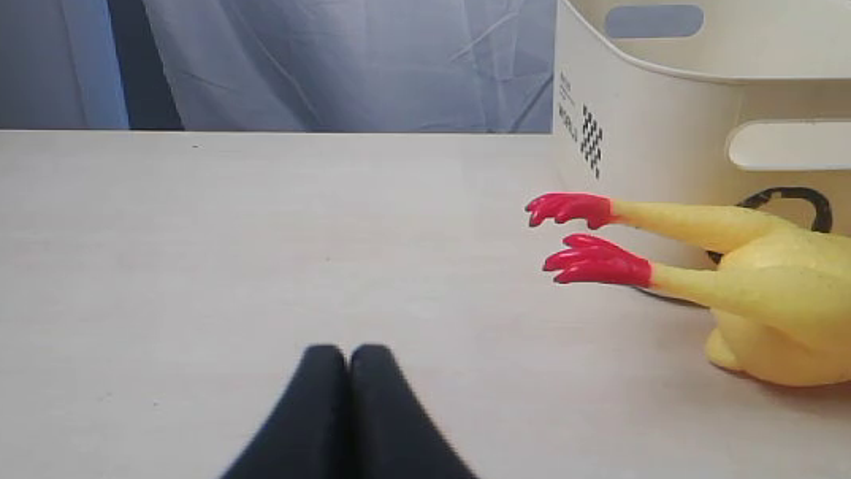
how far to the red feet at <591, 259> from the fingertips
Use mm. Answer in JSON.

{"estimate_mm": 259}

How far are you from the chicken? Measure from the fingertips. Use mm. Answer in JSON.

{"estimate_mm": 301}

